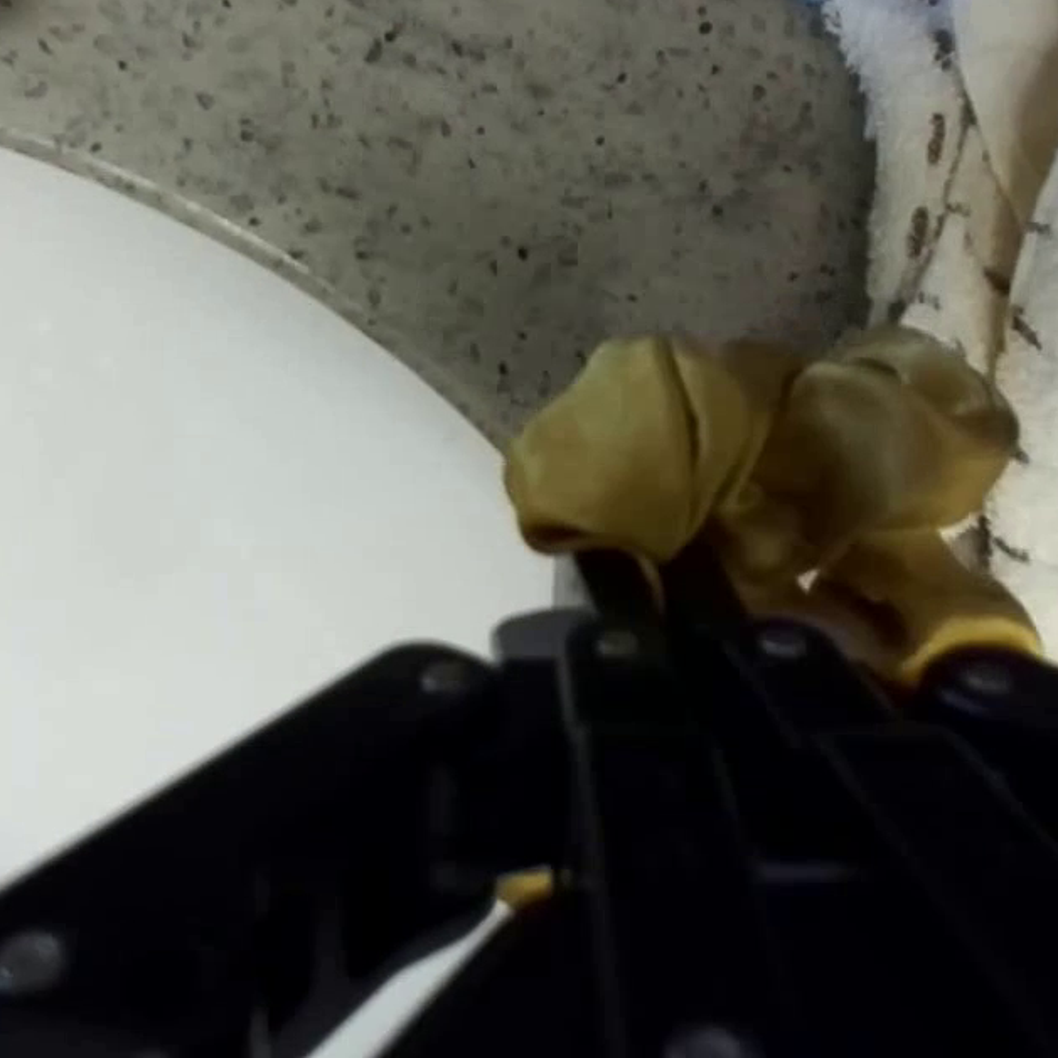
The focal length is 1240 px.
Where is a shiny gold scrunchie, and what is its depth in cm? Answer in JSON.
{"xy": [782, 457], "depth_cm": 15.7}
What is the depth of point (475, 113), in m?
0.251
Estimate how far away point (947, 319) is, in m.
0.245
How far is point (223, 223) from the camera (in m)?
0.252
